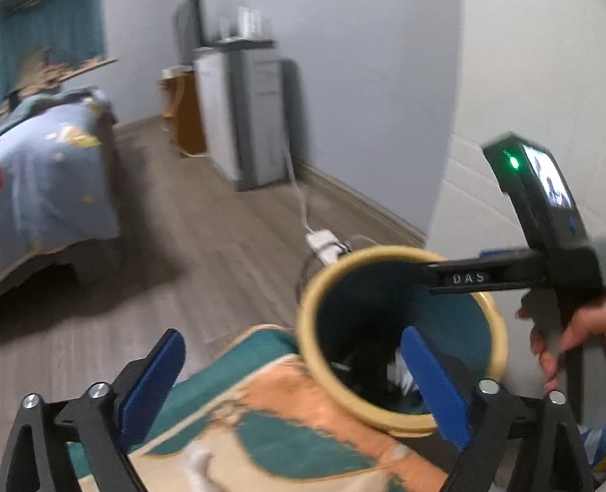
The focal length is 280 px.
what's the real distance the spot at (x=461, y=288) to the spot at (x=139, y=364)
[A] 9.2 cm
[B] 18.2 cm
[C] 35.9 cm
B
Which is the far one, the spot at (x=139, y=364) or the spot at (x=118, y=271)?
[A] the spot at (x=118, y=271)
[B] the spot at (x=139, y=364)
A
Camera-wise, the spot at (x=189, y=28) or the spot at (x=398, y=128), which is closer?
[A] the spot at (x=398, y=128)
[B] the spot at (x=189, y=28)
A
